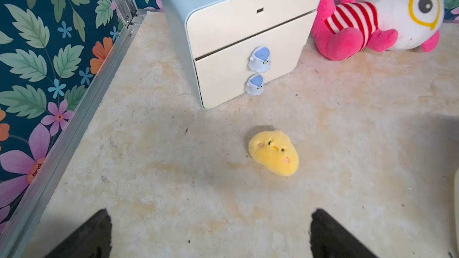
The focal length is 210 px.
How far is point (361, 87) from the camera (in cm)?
33.1
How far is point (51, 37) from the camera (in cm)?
35.3
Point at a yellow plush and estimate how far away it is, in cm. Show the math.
Location: (271, 149)
Edge pixels: (266, 166), (286, 134)
Apparent size = sqrt((286 - 266)**2 + (166 - 134)**2) = 38 px
Physical size ~ 4.6 cm
Depth = focal length * physical size / apparent size = 210 * 4.6 / 38 = 25.4 cm
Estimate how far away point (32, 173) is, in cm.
33.3
